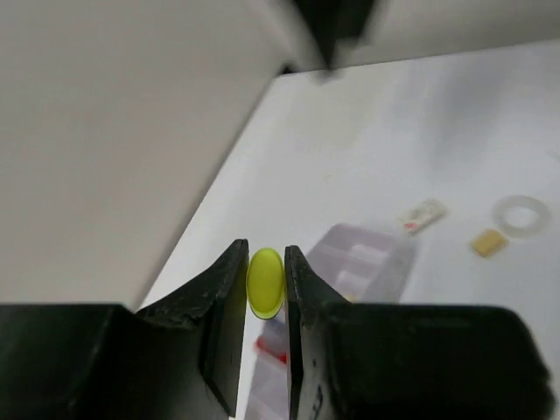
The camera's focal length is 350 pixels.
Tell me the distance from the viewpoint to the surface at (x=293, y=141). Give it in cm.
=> 73.3 cm
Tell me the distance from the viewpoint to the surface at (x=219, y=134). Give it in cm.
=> 78.8 cm
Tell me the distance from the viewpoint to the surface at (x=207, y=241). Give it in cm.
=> 70.1 cm
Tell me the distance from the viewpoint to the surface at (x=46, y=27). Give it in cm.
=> 50.0 cm
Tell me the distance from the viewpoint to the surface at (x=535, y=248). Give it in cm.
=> 40.7 cm
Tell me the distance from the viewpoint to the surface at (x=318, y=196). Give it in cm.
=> 61.8 cm
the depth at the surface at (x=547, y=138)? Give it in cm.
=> 46.9 cm
